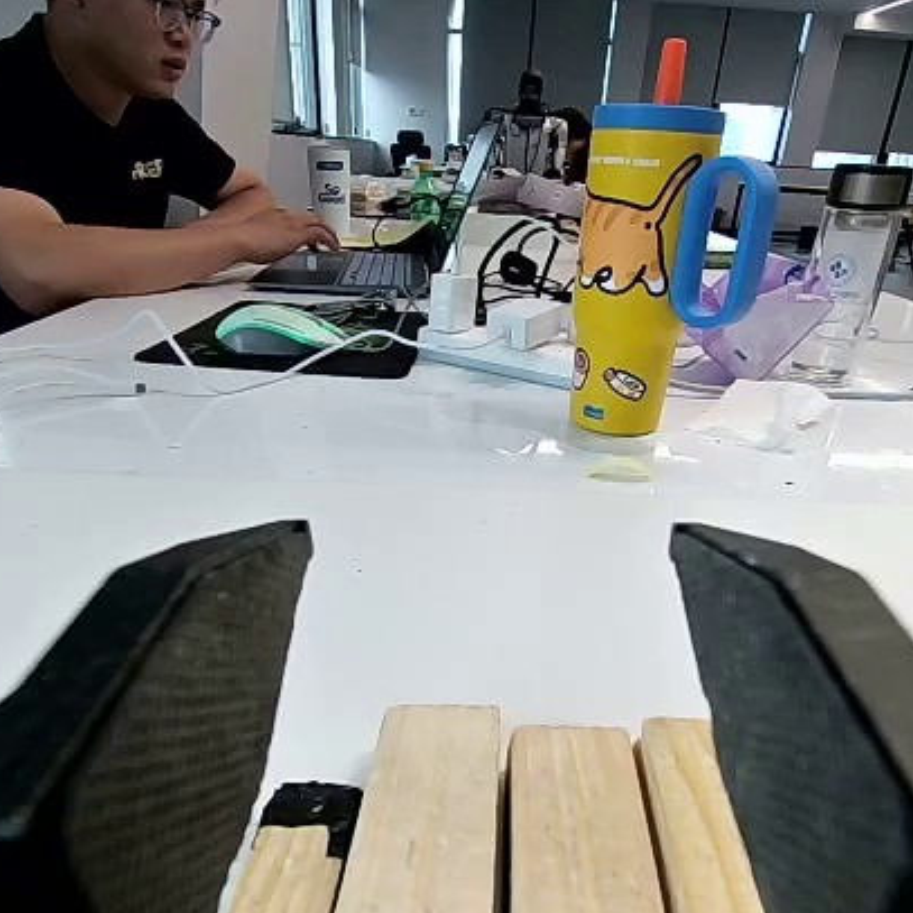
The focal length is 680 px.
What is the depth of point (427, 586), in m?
0.301
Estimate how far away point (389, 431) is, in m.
0.470
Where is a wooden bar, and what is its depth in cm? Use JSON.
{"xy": [586, 900], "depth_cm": 15.1}
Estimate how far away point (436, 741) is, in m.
0.194
